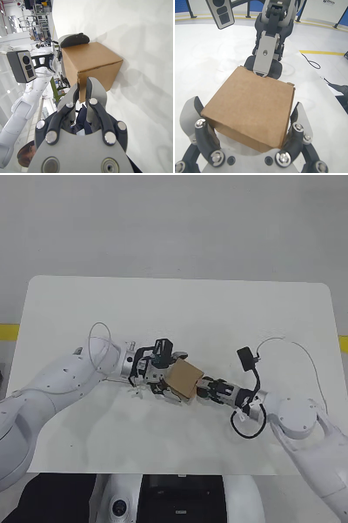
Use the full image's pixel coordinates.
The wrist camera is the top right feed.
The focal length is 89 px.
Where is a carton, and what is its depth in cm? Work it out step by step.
Pixel: (251, 103)
Opposite edges: (213, 96), (288, 122)
Size in the image = √((288 − 213)² + (122 − 96)²) = 79 px
Real size ≈ 8.2 cm
Depth = focal length × real size / size in the image = 89 × 8.2 / 79 = 9.2 cm
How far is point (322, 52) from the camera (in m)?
1.592
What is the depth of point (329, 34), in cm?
222.1
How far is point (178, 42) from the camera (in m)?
0.291
